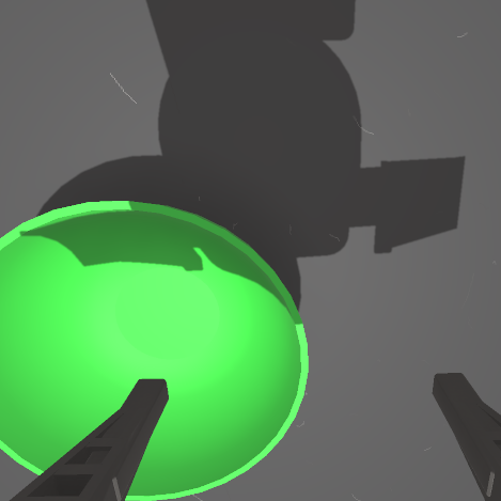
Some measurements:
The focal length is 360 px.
How far apart sideways are the gripper tips and the bowl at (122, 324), and in what direction? Just about 94 mm to the left.
Which gripper-frame move puts the fingers right at the surface at (88, 5)? The surface at (88, 5) is 90 mm to the left, 128 mm up and 83 mm forward.
Advance the TCP 40 mm along its approach direction: would it remain short of the bowl? yes
To get my fingers lined up with the surface at (93, 382), which way and how far do I move sideways? 107 mm to the left to line up with the surface at (93, 382).
Would the hand remain short of the surface at (93, 382) following a 90 mm forward move along its axis? no
